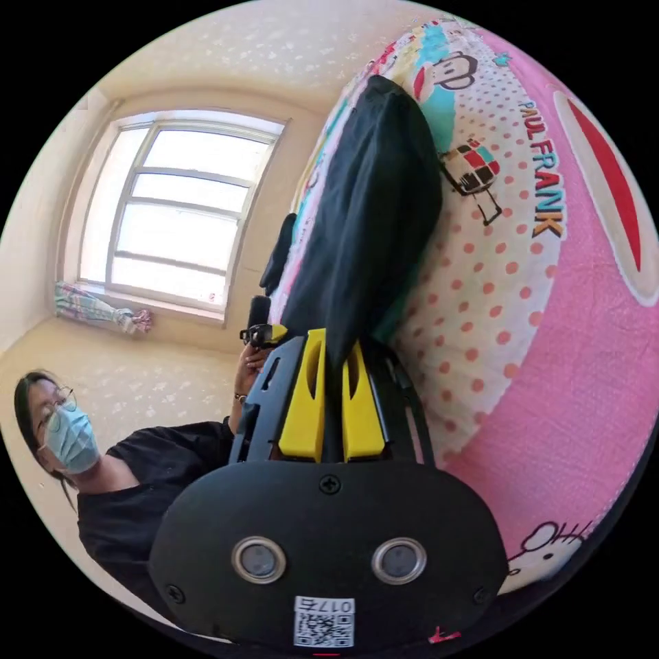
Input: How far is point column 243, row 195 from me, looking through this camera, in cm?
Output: 146.3 cm.
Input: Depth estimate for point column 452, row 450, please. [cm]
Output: 9.6 cm.
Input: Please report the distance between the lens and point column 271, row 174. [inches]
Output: 50.5 in.
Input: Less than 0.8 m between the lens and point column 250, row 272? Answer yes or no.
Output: No.
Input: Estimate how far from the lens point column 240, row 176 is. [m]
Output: 1.370 m.
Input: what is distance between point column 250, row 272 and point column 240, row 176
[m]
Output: 1.037 m.
